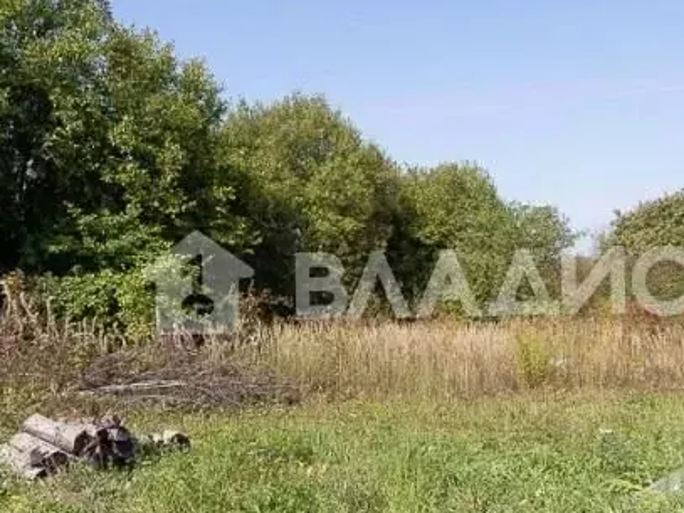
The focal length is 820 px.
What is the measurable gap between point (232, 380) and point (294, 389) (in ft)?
2.41

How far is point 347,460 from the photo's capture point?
5.49 m

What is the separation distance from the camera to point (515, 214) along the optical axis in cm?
1992

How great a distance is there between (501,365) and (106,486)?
5.85 metres

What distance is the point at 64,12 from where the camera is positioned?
40.7 feet

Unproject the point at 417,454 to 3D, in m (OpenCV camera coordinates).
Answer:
(0.51, 1.33, 5.41)

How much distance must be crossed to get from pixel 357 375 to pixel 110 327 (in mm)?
3414

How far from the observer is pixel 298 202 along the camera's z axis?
52.2 ft

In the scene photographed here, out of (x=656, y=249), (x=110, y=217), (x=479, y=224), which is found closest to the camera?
(x=110, y=217)

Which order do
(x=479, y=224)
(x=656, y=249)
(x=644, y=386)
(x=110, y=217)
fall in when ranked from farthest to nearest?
1. (x=479, y=224)
2. (x=656, y=249)
3. (x=110, y=217)
4. (x=644, y=386)

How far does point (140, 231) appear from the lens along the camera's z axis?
1149cm

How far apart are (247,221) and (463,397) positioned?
19.8 ft

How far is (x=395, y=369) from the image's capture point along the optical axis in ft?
31.3

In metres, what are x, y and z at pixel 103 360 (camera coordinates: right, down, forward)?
(-2.45, 1.10, 8.78)

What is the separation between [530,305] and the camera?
14441 mm

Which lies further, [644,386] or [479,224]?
[479,224]

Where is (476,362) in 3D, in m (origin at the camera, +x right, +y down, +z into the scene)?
(1.63, 1.28, 9.68)

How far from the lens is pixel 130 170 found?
1169 cm

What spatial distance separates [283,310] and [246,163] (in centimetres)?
281

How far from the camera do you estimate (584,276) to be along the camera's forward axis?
51.6 ft

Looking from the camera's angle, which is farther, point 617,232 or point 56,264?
point 617,232

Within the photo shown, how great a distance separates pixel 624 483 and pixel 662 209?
17414 mm

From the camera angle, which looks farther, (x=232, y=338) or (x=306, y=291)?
(x=306, y=291)
